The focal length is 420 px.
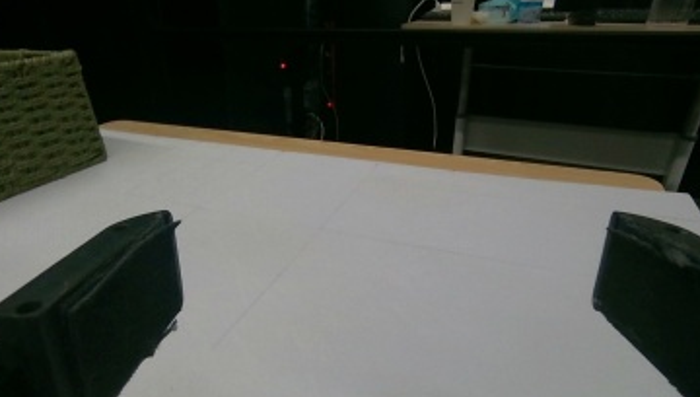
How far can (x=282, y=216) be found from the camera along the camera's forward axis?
1.180ft

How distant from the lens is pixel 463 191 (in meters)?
0.39

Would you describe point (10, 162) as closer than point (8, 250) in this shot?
No

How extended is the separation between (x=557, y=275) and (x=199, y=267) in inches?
9.57

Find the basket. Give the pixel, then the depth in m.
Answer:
[8,115], 0.403 m

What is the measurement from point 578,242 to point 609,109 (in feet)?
4.79

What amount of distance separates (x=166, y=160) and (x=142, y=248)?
0.46m

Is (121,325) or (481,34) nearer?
(121,325)

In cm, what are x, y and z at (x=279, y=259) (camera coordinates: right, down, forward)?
(-5.1, 4.4, 30.2)

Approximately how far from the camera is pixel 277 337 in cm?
23.3

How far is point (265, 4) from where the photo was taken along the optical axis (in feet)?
5.34

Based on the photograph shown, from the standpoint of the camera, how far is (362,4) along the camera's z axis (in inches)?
69.55

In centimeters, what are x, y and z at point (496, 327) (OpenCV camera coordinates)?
(8.3, 7.3, 23.5)

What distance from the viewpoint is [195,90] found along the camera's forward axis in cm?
155.3

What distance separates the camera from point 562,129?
1572mm

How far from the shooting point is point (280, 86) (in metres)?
1.77

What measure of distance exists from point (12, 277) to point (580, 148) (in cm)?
169.8

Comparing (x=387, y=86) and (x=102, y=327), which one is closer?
(x=102, y=327)
